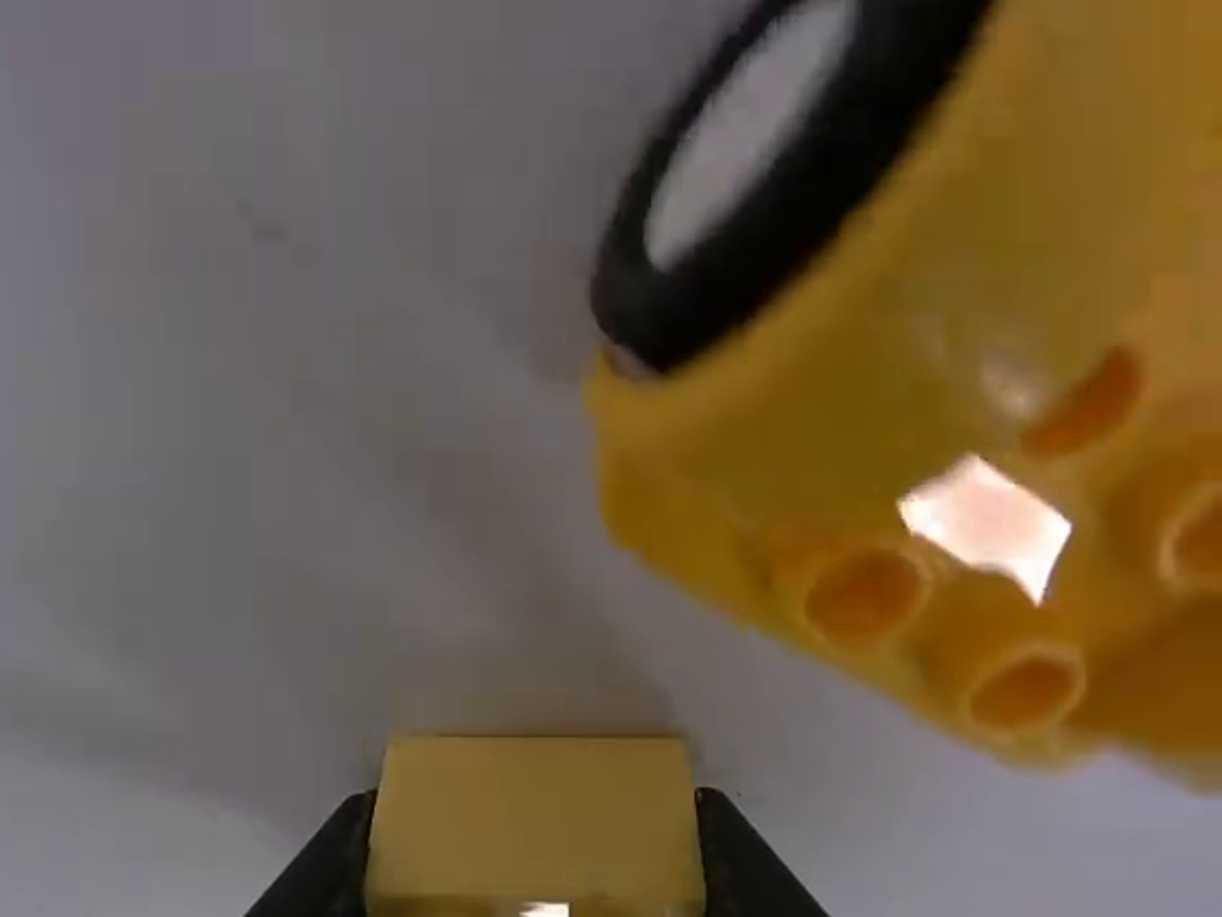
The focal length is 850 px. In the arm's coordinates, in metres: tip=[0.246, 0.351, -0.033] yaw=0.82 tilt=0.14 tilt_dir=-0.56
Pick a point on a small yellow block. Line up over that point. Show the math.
Small yellow block: pixel (530, 835)
Going straight down, the gripper lands at: (538, 839)
Gap right in the image ≈ -0.001 m
Gap up in the image ≈ 0.013 m
Image right, in the arm's axes = (cos(yaw), sin(yaw)) = (cos(0.82), sin(0.82)) = (0.682, 0.731)
Image up, in the arm's axes = (-sin(yaw), cos(yaw)) = (-0.731, 0.682)
Move = gap right × image right + gap up × image up = -0.001 × (0.682, 0.731) + 0.013 × (-0.731, 0.682) = (-0.010, 0.008) m
Target = tip + move = (0.246, 0.351) + (-0.010, 0.008) = (0.236, 0.359) m
Distance to move = √((-0.010)² + 0.008²) = 0.013 m
Lined up before the move (within 0.02 m)? 0.013 < 0.02, so yes
